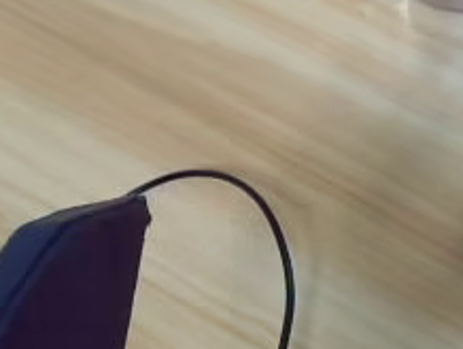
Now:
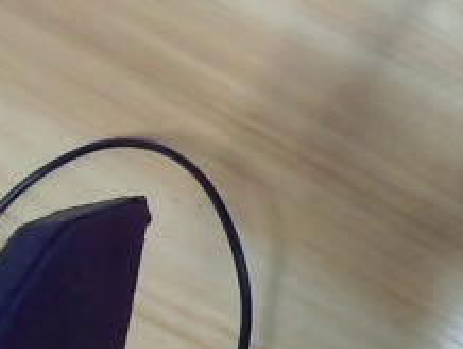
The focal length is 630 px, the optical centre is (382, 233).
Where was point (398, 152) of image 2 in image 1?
[416, 183]
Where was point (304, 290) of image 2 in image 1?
[337, 295]
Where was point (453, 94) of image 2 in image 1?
[461, 137]
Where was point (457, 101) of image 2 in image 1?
out of view
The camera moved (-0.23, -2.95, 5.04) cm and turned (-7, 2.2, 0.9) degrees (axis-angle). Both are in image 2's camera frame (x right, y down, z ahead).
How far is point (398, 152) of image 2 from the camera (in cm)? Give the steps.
Same point in image 1: (416, 183)
Lens distortion: small
Corrected for the turn = (416, 183) rotated by (7, -2.2, -0.9) degrees = (391, 104)
Disparity in y = 104 - 152 = -48 px
Pixels from centre = 104 - 233 = -129 px
Depth = (focal length * move down - pixels from centre * move ahead) / disparity = (630 * (-2.95) - (-129) * 5.04) / (-48) = (-1858.5 - (-650.16)) / (-48) = -1208.34 / (-48) = 25.2 cm
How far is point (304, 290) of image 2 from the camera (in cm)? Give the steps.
Same point in image 1: (337, 295)
Lens distortion: small
Corrected for the turn = (337, 295) rotated by (7, -2.2, -0.9) degrees = (313, 219)
Disparity in y = 219 - 290 = -71 px
Pixels from centre = 219 - 233 = -14 px
Depth = (focal length * move down - pixels from centre * move ahead) / disparity = (630 * (-2.95) - (-14) * 5.04) / (-71) = (-1858.5 - (-70.56)) / (-71) = -1787.94 / (-71) = 25.2 cm
